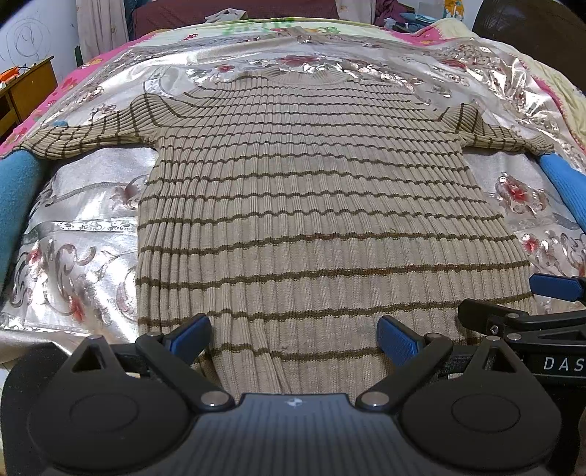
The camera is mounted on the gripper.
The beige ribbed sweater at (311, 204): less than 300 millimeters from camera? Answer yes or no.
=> yes
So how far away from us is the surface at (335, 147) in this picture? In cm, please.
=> approximately 26.2 centimeters
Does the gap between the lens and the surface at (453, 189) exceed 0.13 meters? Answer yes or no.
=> yes
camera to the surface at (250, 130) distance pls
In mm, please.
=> approximately 279 millimeters
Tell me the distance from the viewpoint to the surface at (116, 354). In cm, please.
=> approximately 7.9 centimeters
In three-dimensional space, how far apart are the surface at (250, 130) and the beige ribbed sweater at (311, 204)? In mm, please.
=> approximately 136 millimeters
